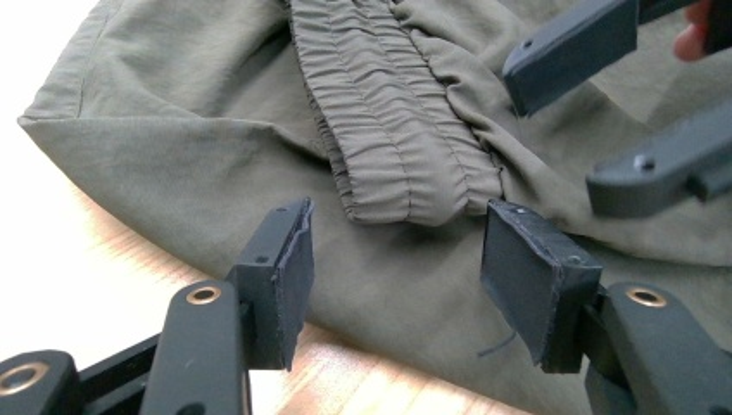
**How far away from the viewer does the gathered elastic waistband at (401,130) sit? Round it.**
Depth: 10 cm.

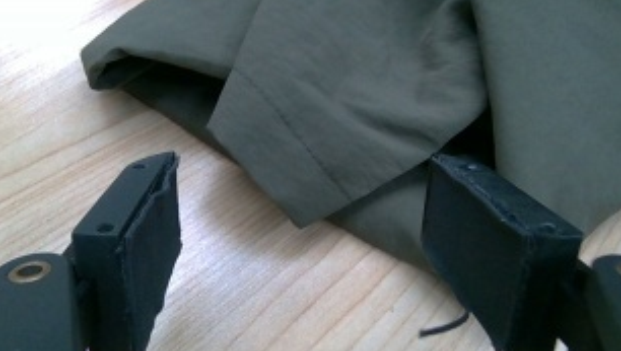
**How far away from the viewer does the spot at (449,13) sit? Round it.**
Depth: 16 cm.

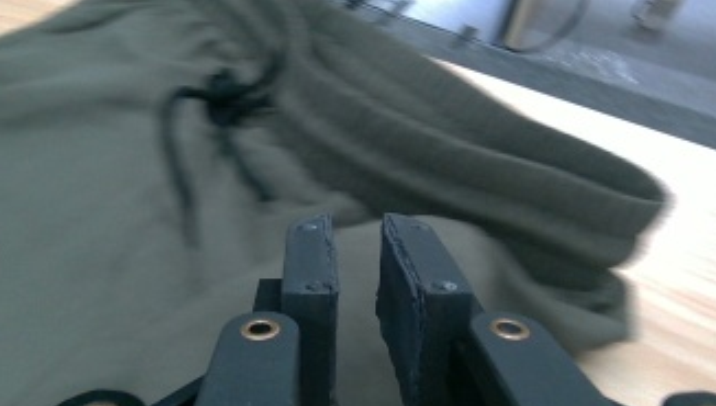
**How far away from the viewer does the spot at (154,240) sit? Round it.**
Depth: 23 cm.

